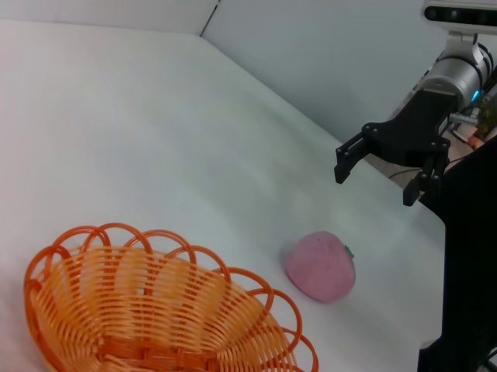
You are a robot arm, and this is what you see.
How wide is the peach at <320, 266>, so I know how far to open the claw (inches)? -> roughly 2.3in
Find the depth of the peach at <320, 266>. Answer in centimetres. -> roughly 40.0cm
